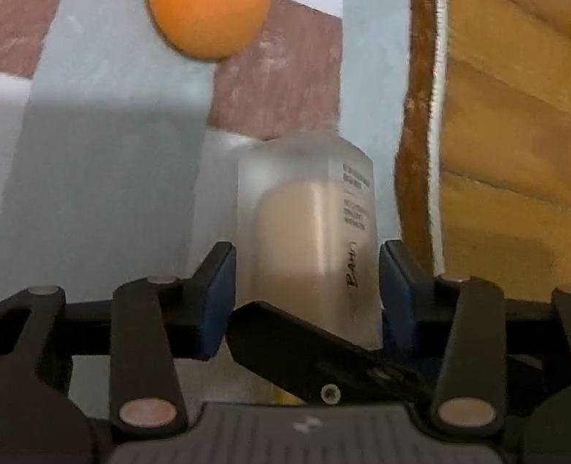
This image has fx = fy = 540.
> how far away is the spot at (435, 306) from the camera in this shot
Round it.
0.11 meters
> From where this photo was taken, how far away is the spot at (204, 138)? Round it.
0.19 meters
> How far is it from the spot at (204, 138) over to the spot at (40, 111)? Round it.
0.06 meters
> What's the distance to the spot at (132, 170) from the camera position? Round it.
0.17 meters
